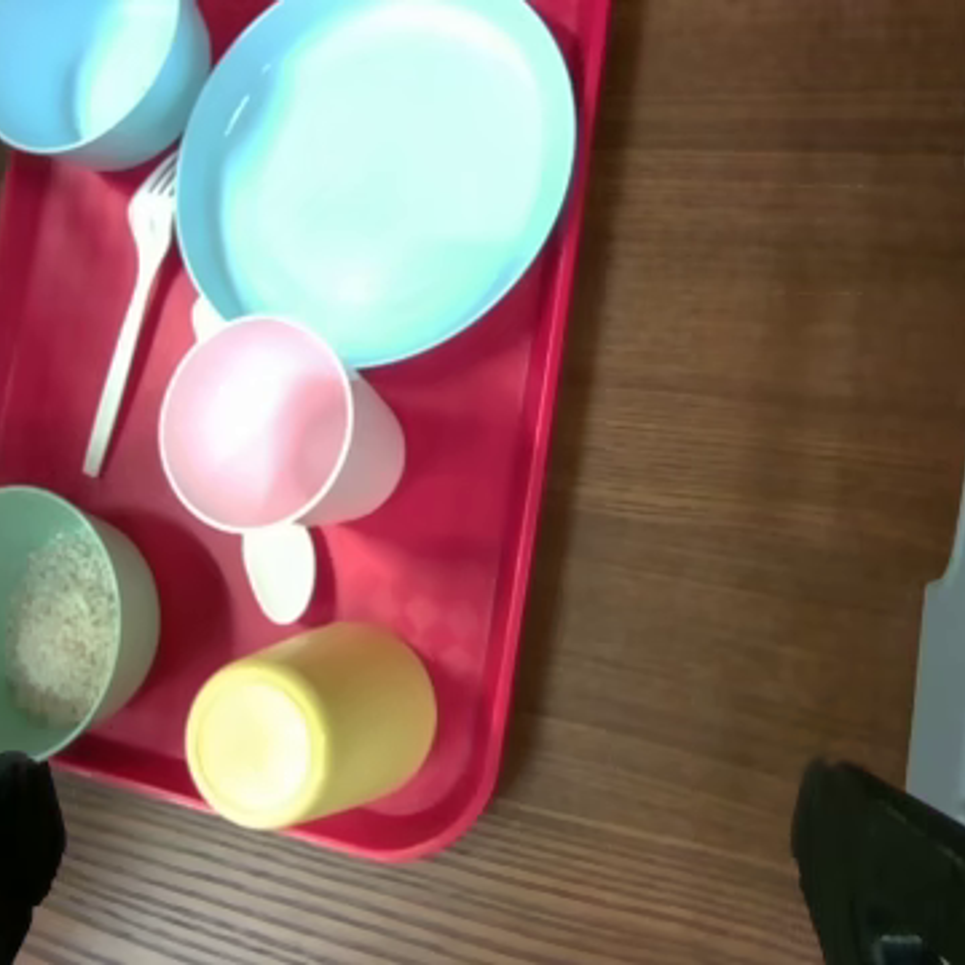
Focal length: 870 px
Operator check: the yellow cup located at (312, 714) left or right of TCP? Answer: left
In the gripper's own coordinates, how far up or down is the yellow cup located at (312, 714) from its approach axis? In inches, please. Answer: down by 4.6 inches
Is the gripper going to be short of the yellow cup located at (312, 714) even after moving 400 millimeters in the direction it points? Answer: no
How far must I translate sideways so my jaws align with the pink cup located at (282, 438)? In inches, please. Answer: left by 2.4 inches
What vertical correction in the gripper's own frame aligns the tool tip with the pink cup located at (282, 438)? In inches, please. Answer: down by 2.5 inches
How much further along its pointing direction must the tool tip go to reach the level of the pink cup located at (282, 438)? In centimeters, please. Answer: 26.4 centimeters
